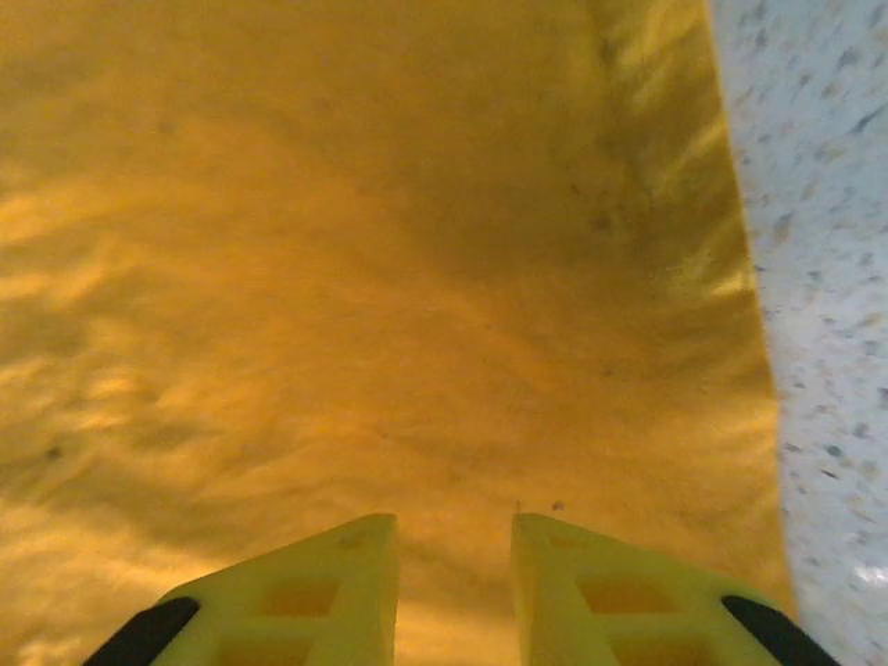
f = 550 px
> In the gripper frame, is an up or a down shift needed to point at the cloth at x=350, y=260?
up
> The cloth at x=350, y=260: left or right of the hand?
left
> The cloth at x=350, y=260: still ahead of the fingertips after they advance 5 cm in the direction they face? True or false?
true
